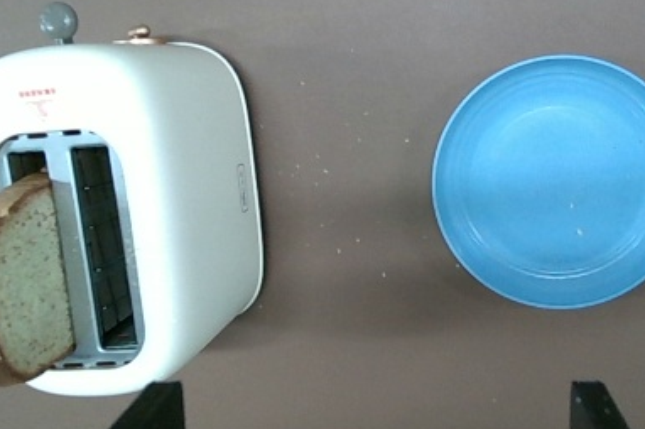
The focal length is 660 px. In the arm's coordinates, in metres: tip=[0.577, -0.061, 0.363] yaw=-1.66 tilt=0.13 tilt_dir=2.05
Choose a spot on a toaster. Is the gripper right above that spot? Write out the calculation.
Toaster: at (135, 124)
Where the gripper would land: (457, 154)
Gap right in the picture ≈ -0.183 m
Gap up in the picture ≈ 0.043 m
Picture right, in the arm's axes = (cos(yaw), sin(yaw)) = (cos(-1.66), sin(-1.66)) = (-0.089, -0.996)
Picture up, in the arm's axes = (-sin(yaw), cos(yaw)) = (0.996, -0.089)
Move = gap right × picture right + gap up × picture up = -0.183 × (-0.089, -0.996) + 0.043 × (0.996, -0.089) = (0.059, 0.178) m
Target = tip + move = (0.577, -0.061) + (0.059, 0.178) = (0.636, 0.117) m
Length of the move = √(0.059² + 0.178²) = 0.188 m
Lined up (within 0.02 m)? 0.188 ≥ 0.02, so no
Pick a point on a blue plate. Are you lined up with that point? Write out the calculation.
Blue plate: at (563, 164)
Where the gripper would land: (457, 154)
Gap right in the picture ≈ 0.083 m
Gap up in the picture ≈ -0.010 m
Picture right, in the arm's axes = (cos(yaw), sin(yaw)) = (cos(-1.66), sin(-1.66)) = (-0.089, -0.996)
Picture up, in the arm's axes = (-sin(yaw), cos(yaw)) = (0.996, -0.089)
Move = gap right × picture right + gap up × picture up = 0.083 × (-0.089, -0.996) + (-0.010) × (0.996, -0.089) = (-0.017, -0.082) m
Target = tip + move = (0.577, -0.061) + (-0.017, -0.082) = (0.560, -0.143) m
Length of the move = √((-0.017)² + (-0.082)²) = 0.084 m
Lined up (within 0.02 m)? 0.084 ≥ 0.02, so no
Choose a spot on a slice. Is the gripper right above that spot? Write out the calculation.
Slice: at (4, 276)
Where the gripper would land: (457, 154)
Gap right in the picture ≈ -0.235 m
Gap up in the picture ≈ -0.033 m
Picture right, in the arm's axes = (cos(yaw), sin(yaw)) = (cos(-1.66), sin(-1.66)) = (-0.089, -0.996)
Picture up, in the arm's axes = (-sin(yaw), cos(yaw)) = (0.996, -0.089)
Move = gap right × picture right + gap up × picture up = -0.235 × (-0.089, -0.996) + (-0.033) × (0.996, -0.089) = (-0.012, 0.237) m
Target = tip + move = (0.577, -0.061) + (-0.012, 0.237) = (0.565, 0.176) m
Length of the move = √((-0.012)² + 0.237²) = 0.237 m
Lined up (within 0.02 m)? 0.237 ≥ 0.02, so no
